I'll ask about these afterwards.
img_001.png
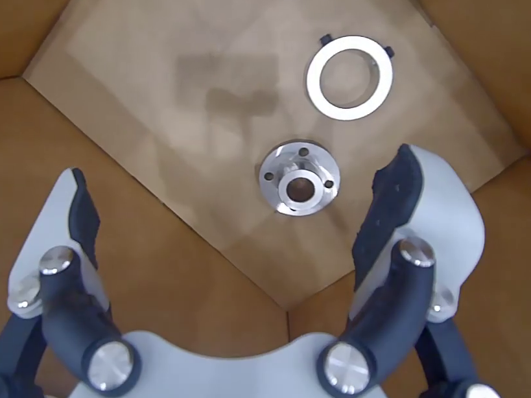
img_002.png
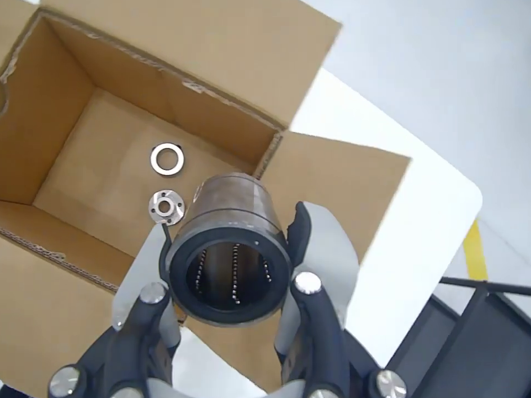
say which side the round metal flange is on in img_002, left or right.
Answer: left
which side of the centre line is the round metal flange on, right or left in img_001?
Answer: right
